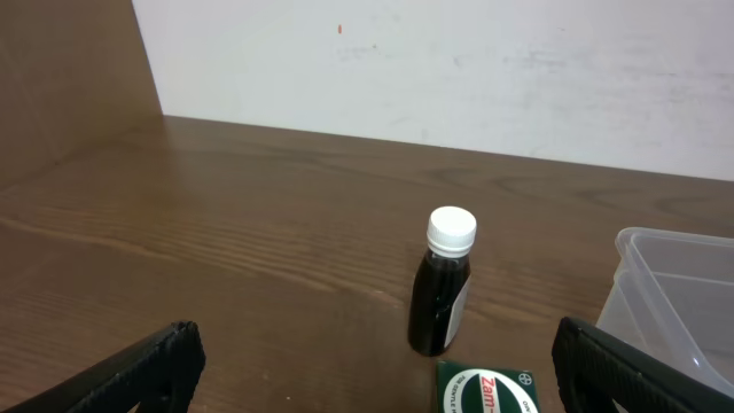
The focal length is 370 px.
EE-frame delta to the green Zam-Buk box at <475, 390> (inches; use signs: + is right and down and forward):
[+2.6, +5.1, +3.3]
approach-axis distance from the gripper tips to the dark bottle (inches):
5.0
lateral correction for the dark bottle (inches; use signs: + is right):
+1.9
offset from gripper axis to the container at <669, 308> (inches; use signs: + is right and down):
[+6.3, +2.4]
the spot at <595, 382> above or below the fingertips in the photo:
below
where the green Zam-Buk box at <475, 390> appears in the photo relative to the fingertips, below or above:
below
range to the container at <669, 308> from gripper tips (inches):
7.4
